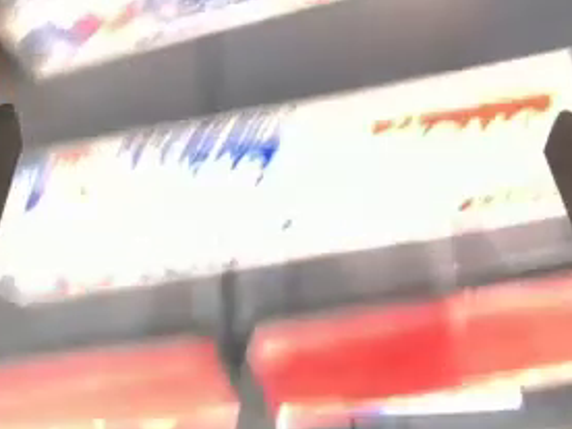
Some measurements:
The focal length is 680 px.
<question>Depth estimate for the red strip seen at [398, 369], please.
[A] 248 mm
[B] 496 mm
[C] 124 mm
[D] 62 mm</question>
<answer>[A] 248 mm</answer>
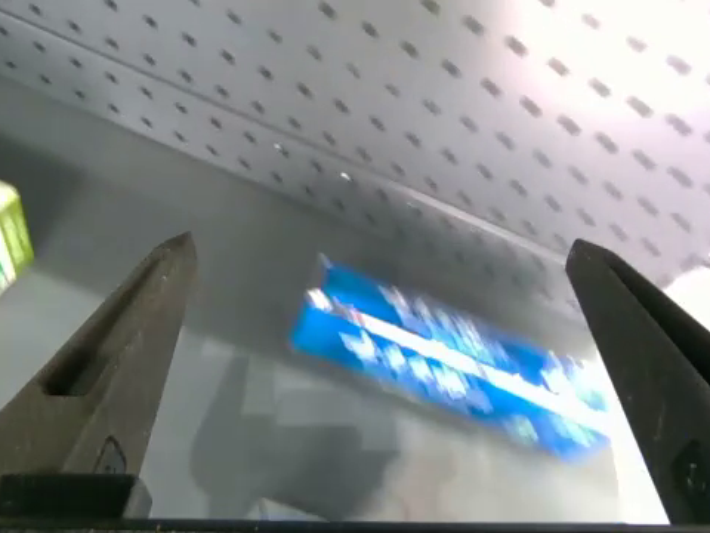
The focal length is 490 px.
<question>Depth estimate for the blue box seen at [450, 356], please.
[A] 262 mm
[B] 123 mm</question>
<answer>[A] 262 mm</answer>
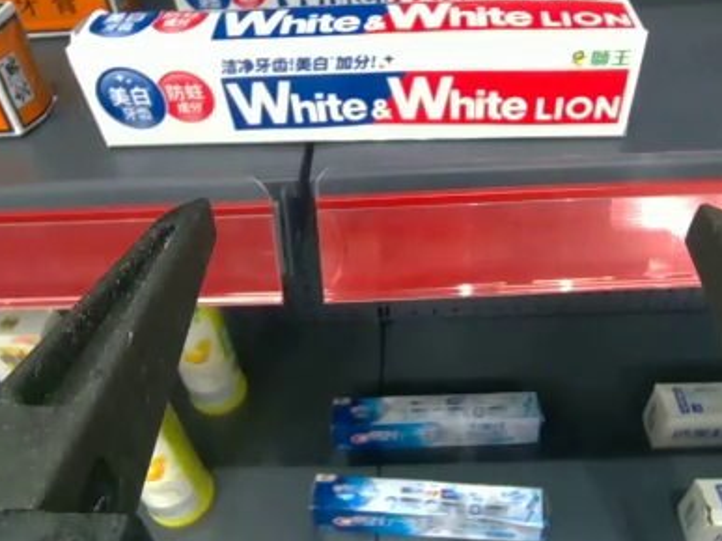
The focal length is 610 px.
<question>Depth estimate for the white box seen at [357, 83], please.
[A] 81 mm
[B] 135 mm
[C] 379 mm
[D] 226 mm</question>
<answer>[D] 226 mm</answer>
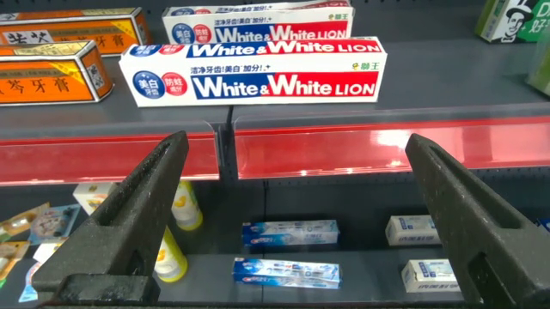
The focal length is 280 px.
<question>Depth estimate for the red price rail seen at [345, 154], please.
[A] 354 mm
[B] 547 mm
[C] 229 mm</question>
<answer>[C] 229 mm</answer>
